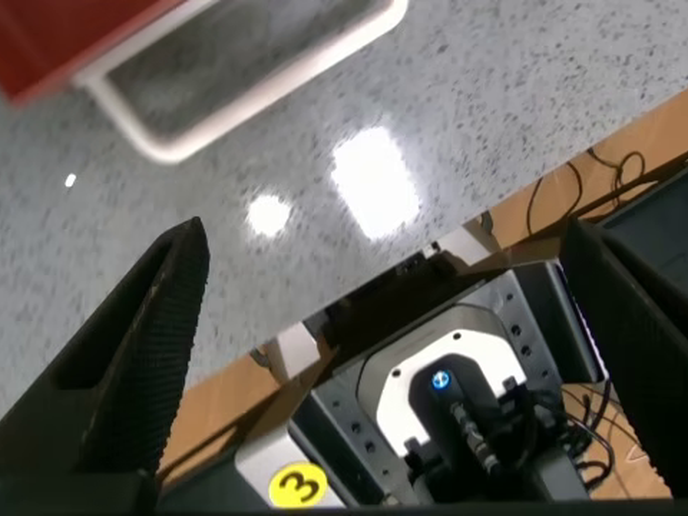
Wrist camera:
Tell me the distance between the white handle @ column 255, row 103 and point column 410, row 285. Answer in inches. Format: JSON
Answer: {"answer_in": 11.1}
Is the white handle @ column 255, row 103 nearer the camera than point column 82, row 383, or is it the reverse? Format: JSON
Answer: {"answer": "point column 82, row 383"}
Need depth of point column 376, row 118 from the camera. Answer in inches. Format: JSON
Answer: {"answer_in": 10.8}
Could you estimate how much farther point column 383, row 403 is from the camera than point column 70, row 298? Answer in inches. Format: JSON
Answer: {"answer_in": 4.9}
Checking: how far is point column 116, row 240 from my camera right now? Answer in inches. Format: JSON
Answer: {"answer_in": 10.5}
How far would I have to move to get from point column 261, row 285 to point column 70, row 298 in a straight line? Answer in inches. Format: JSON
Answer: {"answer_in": 4.4}
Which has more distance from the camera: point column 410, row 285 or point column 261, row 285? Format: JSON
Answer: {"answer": "point column 410, row 285"}
